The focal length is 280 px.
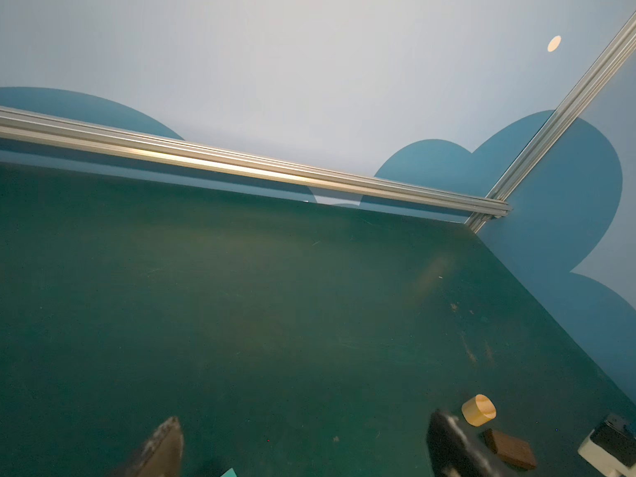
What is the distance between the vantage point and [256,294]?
1.312ft

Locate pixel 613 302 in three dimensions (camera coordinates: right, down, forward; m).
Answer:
(0.616, 0.128, 0.606)

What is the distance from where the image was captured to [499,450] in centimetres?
35.0

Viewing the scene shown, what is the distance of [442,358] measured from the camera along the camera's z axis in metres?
0.448

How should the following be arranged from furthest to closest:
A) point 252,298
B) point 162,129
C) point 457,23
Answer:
point 457,23 → point 162,129 → point 252,298

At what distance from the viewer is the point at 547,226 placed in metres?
0.737

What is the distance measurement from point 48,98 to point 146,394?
0.403 meters

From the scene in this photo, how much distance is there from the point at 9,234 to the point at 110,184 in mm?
150

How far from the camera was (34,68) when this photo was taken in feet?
1.192

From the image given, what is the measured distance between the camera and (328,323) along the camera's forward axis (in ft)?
1.344

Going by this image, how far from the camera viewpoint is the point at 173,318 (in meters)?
0.327

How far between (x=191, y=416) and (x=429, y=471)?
0.279 meters

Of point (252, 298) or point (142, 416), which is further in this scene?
point (252, 298)

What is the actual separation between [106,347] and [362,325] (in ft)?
1.104

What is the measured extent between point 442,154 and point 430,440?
726 mm

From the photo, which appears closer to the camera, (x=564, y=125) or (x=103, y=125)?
(x=103, y=125)

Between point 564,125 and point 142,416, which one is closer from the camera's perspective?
point 142,416

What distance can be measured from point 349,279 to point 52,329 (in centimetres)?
41.0

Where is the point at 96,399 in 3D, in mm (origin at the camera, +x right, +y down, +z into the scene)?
(-213, 144, 241)

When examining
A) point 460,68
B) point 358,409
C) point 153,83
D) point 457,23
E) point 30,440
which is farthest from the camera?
point 460,68

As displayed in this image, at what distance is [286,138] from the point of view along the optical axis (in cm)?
55.4

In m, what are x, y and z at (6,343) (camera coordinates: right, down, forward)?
(-0.306, 0.095, 0.246)

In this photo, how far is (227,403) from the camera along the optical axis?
0.924 ft
